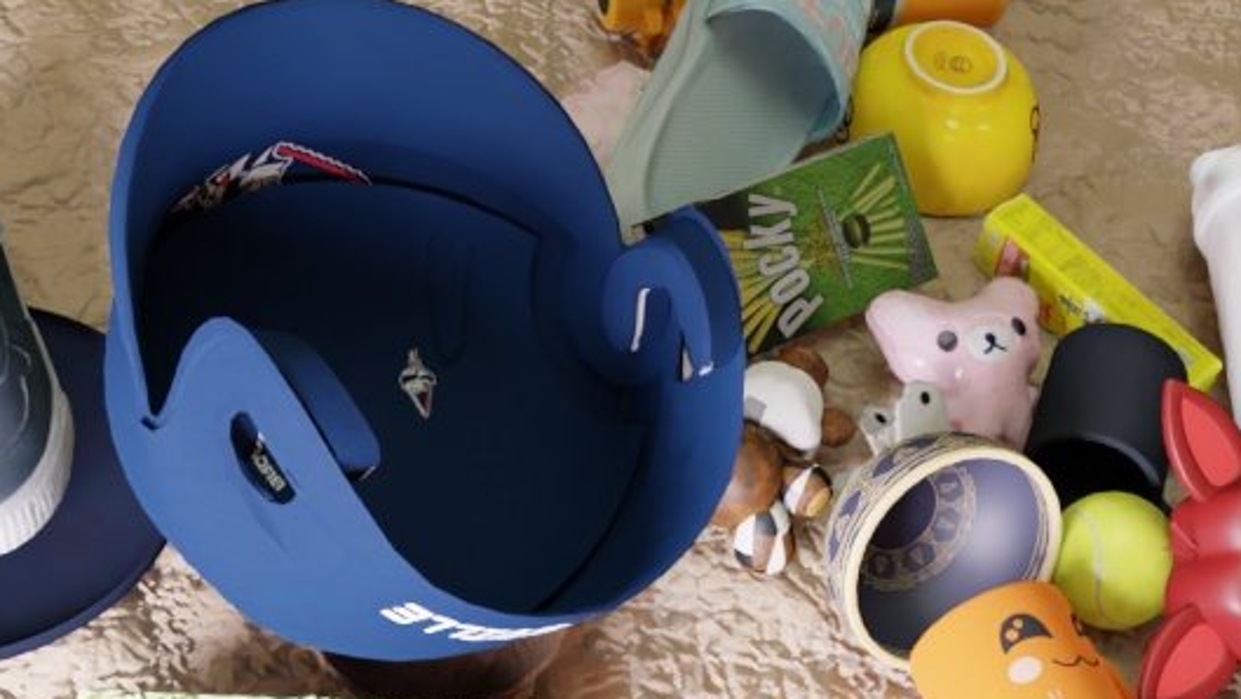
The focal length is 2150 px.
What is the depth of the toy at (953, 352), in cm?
108.7
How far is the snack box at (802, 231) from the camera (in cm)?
109.7
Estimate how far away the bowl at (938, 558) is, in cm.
99.0
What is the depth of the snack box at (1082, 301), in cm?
113.4
